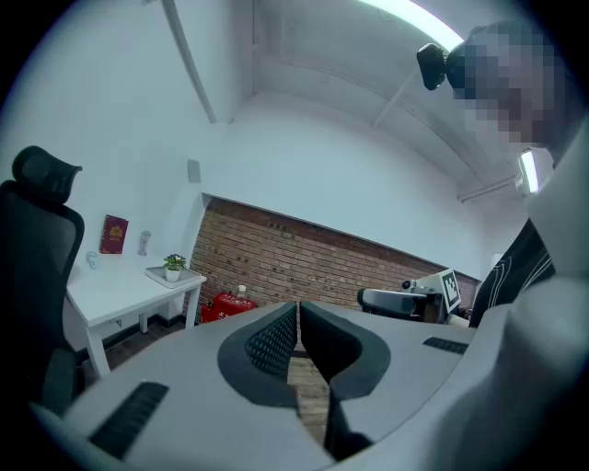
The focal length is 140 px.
- How far off is pixel (381, 251) from whoever took this picture?
- 1.47 m
- Give the depth of pixel (332, 147) relative to the camera.
- 1.37 m
- Work out how far pixel (200, 181) is from the camera's viewpoint.
- 1.10 m
- the depth at pixel (259, 203)?
- 1.21 m
- In this image, is pixel (259, 198) over 2.9 m away from the camera? Reply YES or NO.
- NO
